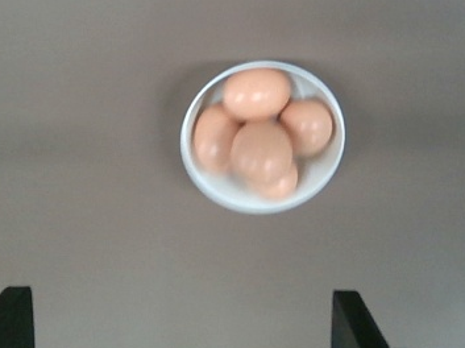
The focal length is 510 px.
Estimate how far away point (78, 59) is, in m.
0.40
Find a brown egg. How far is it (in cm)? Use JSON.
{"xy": [257, 94], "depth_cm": 35.9}
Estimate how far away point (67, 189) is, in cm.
44.3
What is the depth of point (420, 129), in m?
0.42
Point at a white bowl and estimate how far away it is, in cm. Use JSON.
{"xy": [227, 191], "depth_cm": 39.3}
